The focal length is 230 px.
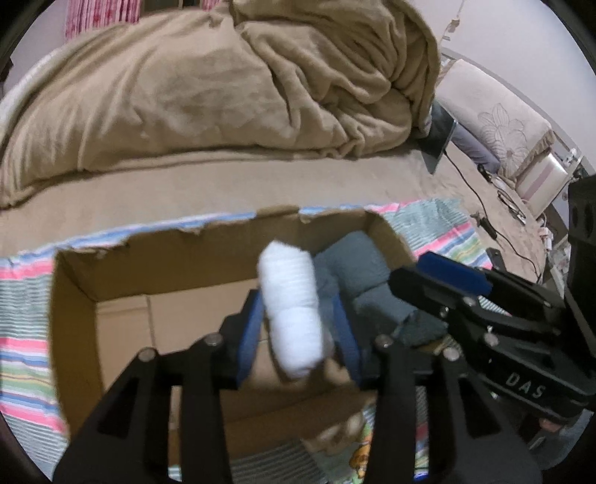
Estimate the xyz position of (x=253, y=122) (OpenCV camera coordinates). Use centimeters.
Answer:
(-6.0, -16.7, 28.7)

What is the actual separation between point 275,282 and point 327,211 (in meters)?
0.064

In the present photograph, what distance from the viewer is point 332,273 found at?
18.3 centimetres

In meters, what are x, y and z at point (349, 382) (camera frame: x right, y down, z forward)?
(0.043, 0.114, 0.156)

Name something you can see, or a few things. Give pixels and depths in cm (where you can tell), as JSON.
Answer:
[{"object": "black cable", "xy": [467, 178]}, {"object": "open cardboard box", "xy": [168, 261], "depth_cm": 13.6}, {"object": "white rolled sock", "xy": [294, 305], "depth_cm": 13.6}]

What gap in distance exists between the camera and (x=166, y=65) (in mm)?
200

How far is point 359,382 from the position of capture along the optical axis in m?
0.067

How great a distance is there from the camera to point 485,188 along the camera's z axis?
0.609 metres

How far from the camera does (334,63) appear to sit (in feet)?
0.925

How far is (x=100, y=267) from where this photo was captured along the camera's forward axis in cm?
11.1

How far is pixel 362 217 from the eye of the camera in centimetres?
18.5

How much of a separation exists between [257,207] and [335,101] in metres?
0.238

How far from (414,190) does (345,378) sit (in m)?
0.396

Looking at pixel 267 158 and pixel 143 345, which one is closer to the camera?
pixel 143 345

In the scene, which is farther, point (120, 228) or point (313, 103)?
point (313, 103)

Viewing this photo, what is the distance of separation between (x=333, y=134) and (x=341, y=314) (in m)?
0.335

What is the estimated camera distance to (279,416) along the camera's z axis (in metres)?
0.117

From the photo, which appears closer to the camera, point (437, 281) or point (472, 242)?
point (437, 281)
